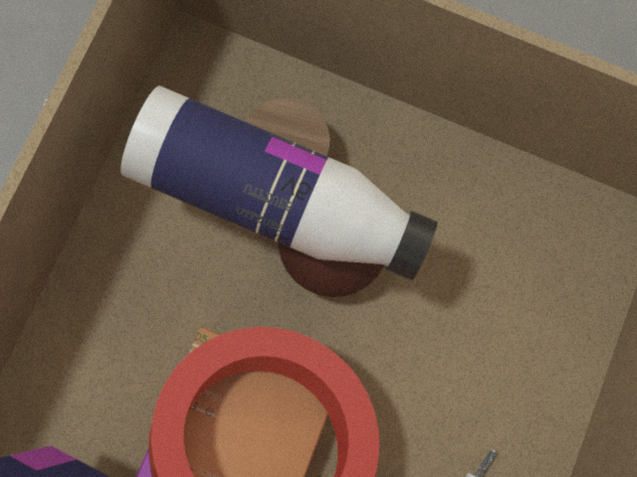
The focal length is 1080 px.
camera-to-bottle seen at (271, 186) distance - 47.7 centimetres
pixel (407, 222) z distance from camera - 48.9 centimetres
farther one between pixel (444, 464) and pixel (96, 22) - Pixel (444, 464)
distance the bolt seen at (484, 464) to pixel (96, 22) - 28.8 centimetres
